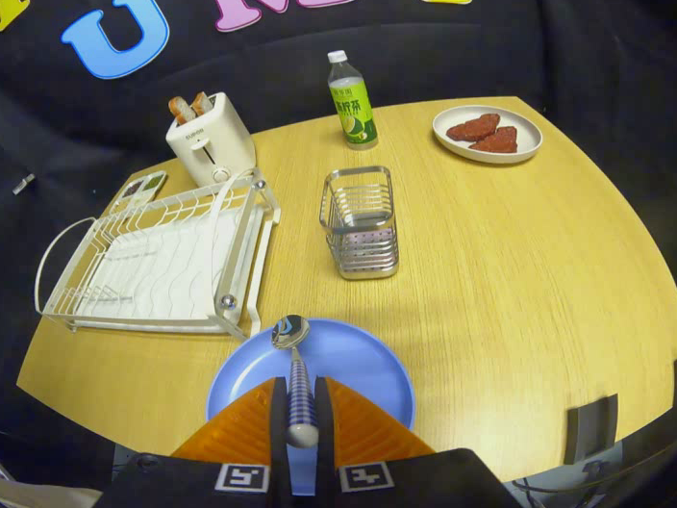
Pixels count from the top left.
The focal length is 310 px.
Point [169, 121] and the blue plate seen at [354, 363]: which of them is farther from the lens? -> point [169, 121]
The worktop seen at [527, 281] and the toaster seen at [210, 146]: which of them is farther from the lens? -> the toaster
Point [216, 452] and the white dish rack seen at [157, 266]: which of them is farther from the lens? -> the white dish rack seen at [157, 266]
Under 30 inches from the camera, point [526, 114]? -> yes
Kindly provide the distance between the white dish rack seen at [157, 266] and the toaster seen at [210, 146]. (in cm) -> 25.4 centimetres
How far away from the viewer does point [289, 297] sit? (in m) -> 0.364 metres
